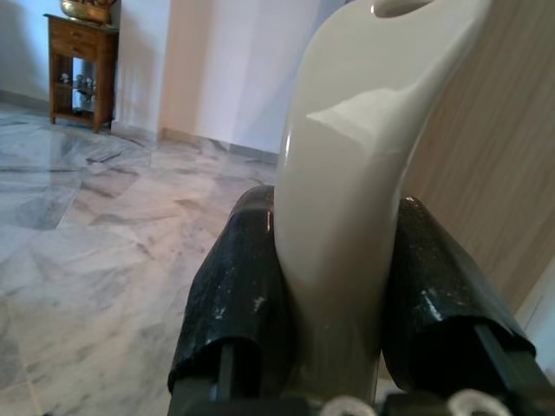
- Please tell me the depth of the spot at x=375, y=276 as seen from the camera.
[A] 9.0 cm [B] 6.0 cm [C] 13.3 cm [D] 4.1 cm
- [B]
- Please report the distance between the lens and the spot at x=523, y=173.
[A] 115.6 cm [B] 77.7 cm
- [B]
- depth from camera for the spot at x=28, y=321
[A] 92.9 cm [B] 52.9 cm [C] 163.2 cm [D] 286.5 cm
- [A]
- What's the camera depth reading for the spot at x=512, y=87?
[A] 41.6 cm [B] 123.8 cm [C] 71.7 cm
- [C]
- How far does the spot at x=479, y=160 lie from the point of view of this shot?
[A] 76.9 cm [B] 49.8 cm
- [A]
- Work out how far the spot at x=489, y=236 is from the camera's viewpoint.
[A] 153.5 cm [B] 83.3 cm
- [B]
